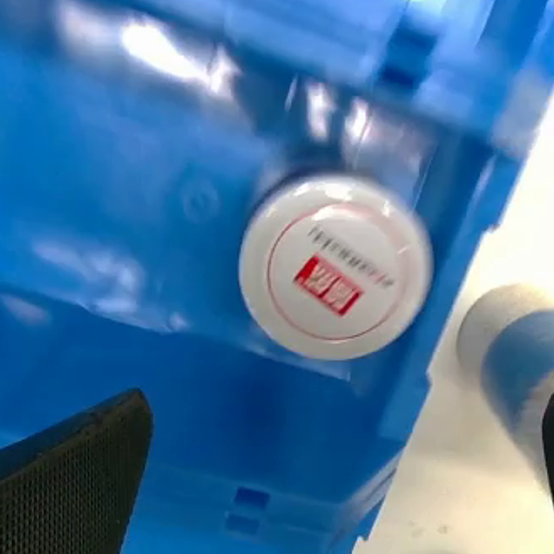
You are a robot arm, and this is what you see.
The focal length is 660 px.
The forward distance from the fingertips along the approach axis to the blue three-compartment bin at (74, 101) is 16.4 centimeters.
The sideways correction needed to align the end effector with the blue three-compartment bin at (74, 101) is 11.8 centimeters to the left.
